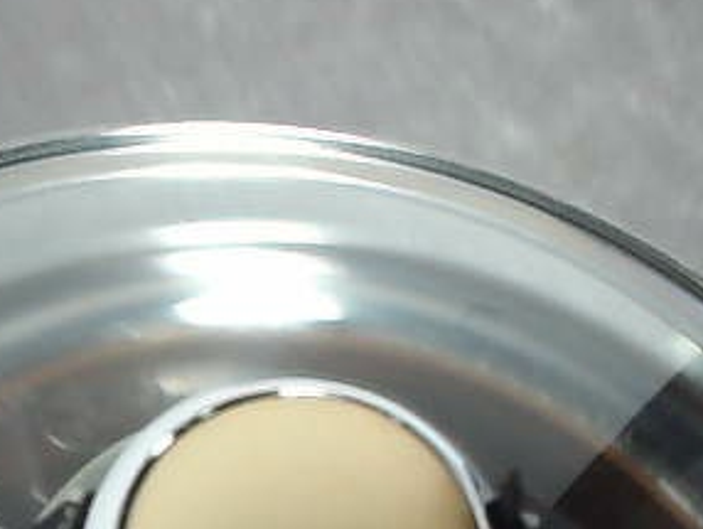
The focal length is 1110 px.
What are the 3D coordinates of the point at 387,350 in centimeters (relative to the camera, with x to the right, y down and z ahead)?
(0.7, 1.6, 20.8)

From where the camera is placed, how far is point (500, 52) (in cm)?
48.5

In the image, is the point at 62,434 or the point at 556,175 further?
the point at 556,175

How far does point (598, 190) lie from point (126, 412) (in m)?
0.286

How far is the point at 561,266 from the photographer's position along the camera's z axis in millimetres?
209

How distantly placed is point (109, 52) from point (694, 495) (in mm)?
333

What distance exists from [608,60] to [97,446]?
353 millimetres

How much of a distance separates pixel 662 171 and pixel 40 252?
0.310m

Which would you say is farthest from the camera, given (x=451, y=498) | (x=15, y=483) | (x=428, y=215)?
(x=428, y=215)

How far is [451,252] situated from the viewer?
0.211m

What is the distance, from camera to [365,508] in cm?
11.1

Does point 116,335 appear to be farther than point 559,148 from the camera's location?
No

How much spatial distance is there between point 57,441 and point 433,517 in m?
0.103

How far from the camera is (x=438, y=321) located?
0.685ft

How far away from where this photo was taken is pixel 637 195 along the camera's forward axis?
443mm

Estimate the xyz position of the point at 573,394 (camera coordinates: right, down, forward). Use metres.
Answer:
(0.040, 0.024, 0.203)

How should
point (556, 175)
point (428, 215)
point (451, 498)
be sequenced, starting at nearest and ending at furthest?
1. point (451, 498)
2. point (428, 215)
3. point (556, 175)

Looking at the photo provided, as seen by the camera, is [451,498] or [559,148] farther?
[559,148]

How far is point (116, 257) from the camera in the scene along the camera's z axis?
8.15 inches

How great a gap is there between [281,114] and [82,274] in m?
0.253

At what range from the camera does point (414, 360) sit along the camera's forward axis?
20.7 centimetres

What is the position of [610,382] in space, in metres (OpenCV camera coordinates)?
(0.046, 0.021, 0.203)

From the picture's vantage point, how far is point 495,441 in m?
0.200
